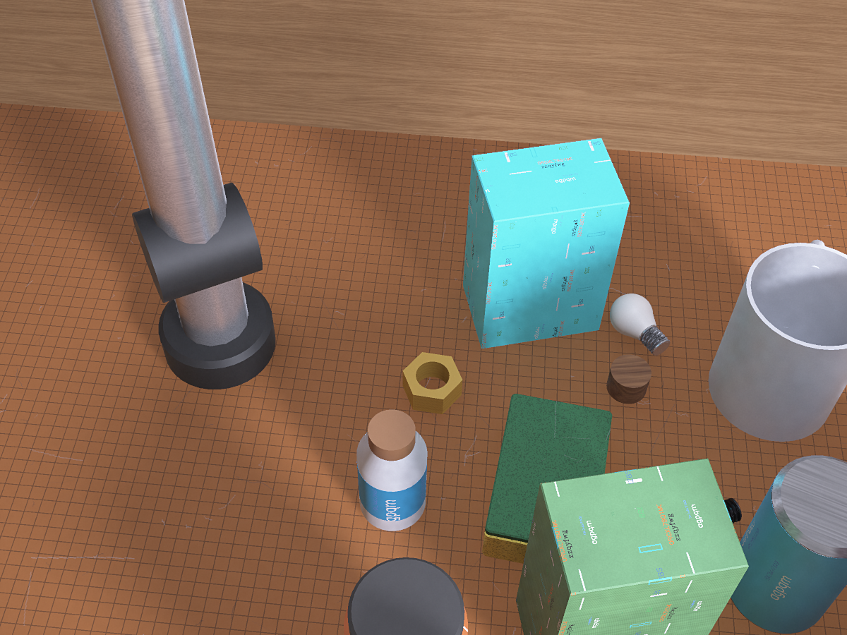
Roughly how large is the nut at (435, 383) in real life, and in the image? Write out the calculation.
Real size ≈ 4.3 cm
Opposite edges: (403, 379), (462, 387)
Size in the image = √((462 - 403)² + (387 - 379)²) = 60 px
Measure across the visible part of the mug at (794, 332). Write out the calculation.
Real size ≈ 14.5 cm
Opposite edges: (754, 436), (828, 248)
Size in the image = √((828 - 754)² + (436 - 248)²) = 202 px
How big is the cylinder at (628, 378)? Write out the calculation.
Real size ≈ 3.6 cm
Opposite edges: (622, 403), (635, 356)
Size in the image = √((635 - 622)² + (403 - 356)²) = 49 px
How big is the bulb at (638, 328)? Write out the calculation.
Real size ≈ 5.0 cm
Opposite edges: (621, 296), (652, 353)
Size in the image = √((652 - 621)² + (353 - 296)²) = 65 px
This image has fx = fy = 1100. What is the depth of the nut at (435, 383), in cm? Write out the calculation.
Depth = focal length × real size / size in the image = 1100 × 4.3 / 60 = 78.8 cm
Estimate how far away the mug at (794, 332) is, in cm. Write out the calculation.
Depth = focal length × real size / size in the image = 1100 × 14.5 / 202 = 79.0 cm
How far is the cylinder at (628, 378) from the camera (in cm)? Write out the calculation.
Depth = focal length × real size / size in the image = 1100 × 3.6 / 49 = 80.8 cm
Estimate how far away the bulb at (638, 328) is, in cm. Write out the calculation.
Depth = focal length × real size / size in the image = 1100 × 5.0 / 65 = 84.6 cm
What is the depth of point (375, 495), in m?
0.72
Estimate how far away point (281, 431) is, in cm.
79.8
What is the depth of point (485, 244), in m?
0.77
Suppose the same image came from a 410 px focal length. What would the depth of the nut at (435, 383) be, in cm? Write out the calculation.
Depth = focal length × real size / size in the image = 410 × 4.3 / 60 = 29.4 cm
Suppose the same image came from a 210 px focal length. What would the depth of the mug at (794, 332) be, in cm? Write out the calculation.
Depth = focal length × real size / size in the image = 210 × 14.5 / 202 = 15.1 cm
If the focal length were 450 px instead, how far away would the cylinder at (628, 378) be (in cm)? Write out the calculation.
Depth = focal length × real size / size in the image = 450 × 3.6 / 49 = 33.1 cm
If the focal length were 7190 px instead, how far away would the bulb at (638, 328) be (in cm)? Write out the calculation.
Depth = focal length × real size / size in the image = 7190 × 5.0 / 65 = 553.1 cm
